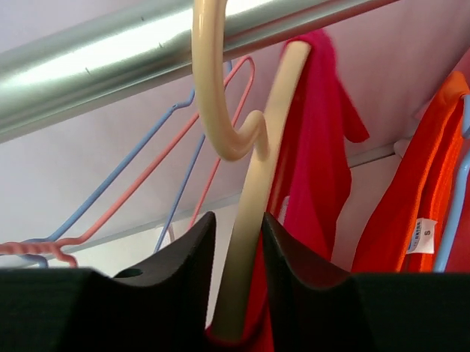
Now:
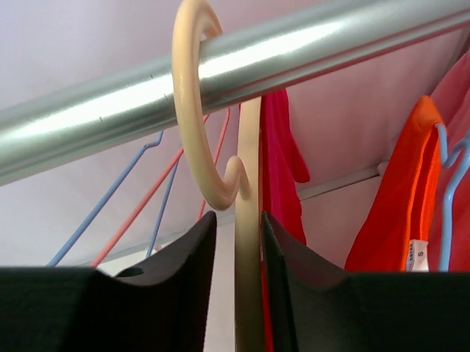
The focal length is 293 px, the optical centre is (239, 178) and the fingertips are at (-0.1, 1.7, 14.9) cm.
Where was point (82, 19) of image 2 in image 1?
out of view
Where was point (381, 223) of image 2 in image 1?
[396, 202]
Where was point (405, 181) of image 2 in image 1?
[423, 157]
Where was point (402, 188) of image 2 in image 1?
[419, 165]
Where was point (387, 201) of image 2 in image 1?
[404, 179]
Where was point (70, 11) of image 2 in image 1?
out of view
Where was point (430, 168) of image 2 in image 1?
[450, 145]
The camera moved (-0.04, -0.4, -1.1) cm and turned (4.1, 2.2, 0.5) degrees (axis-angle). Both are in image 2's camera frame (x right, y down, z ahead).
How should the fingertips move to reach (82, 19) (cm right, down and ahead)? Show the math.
In image 1: out of view, so can't triangulate
Estimated depth ~ 25.3 cm
Right of the camera ~ -13.7 cm
Down from the camera ~ -13.9 cm
Offset = (right, down, depth) - fingertips = (-13.7, -13.9, 25.3) - (-0.1, 1.7, 14.9) = (-13.6, -15.6, 10.4) cm
Is that point where the fingertips would close? no
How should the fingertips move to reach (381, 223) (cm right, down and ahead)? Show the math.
In image 1: (396, 202)
Lens distortion: small
Without the rotation = (396, 202) rotated by (-4.1, -2.2, -0.5) degrees = (383, 221)
Parallax in x = 383 - 381 = 2 px, too small to triangulate
Estimated depth ~ 24.9 cm
Right of the camera ~ 12.2 cm
Down from the camera ~ 3.9 cm
Offset = (right, down, depth) - fingertips = (12.2, 3.9, 24.9) - (-0.1, 1.7, 14.9) = (12.3, 2.2, 10.0) cm
Is that point where the fingertips would close? no
